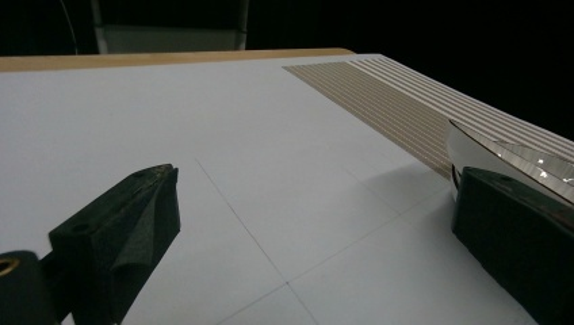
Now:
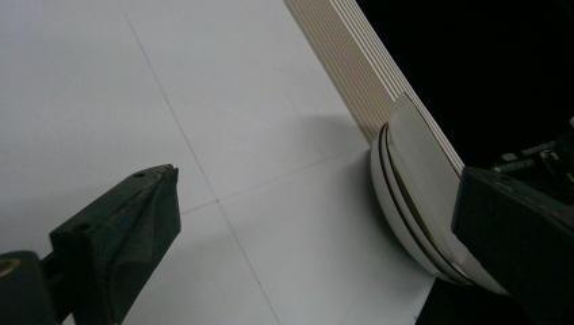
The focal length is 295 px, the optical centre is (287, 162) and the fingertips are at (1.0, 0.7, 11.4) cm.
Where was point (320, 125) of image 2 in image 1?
[385, 182]
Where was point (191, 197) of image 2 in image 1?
[261, 284]
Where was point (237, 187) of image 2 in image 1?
[305, 265]
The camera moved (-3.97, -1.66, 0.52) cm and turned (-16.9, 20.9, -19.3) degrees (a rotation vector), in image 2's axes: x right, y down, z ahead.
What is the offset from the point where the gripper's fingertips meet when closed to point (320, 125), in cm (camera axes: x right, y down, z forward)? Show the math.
Same point in image 1: (385, 182)
Lens distortion: small
With the camera's turn undone = (385, 182) rotated by (16.9, -20.9, 19.3) degrees = (279, 108)
Disparity in x = 279 - 320 = -41 px
Pixels from centre = 279 - 287 = -8 px
Depth = (focal length * move right - pixels from centre * move ahead) / disparity = (295 * (-3.97) - (-8) * 0.52) / (-41) = (-1171.15 - (-4.16)) / (-41) = -1166.99 / (-41) = 28.5 cm
Right of the camera = (x - centre x) * depth / focal length = (320 - 287) * 28.5 / 295 = 3.2 cm
Down from the camera = (y - centre y) * depth / focal length = (125 - 162) * 28.5 / 295 = -3.6 cm
Offset = (right, down, depth) - fingertips = (3.2, -3.6, 28.5) - (1.0, 0.7, 11.4) = (2.2, -4.3, 17.1) cm
Between the fingers? no
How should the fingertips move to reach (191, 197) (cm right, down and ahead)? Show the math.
Same point in image 1: (261, 284)
Lens distortion: small
With the camera's turn undone = (261, 284) rotated by (16.9, -20.9, 19.3) degrees = (123, 165)
Disparity in x = 123 - 191 = -68 px
Pixels from centre = 123 - 287 = -164 px
Depth = (focal length * move right - pixels from centre * move ahead) / disparity = (295 * (-3.97) - (-164) * 0.52) / (-68) = (-1171.15 - (-85.28)) / (-68) = -1085.87 / (-68) = 16.0 cm
Right of the camera = (x - centre x) * depth / focal length = (191 - 287) * 16.0 / 295 = -5.2 cm
Down from the camera = (y - centre y) * depth / focal length = (197 - 162) * 16.0 / 295 = 1.9 cm
Offset = (right, down, depth) - fingertips = (-5.2, 1.9, 16.0) - (1.0, 0.7, 11.4) = (-6.2, 1.2, 4.6) cm
Between the fingers? no
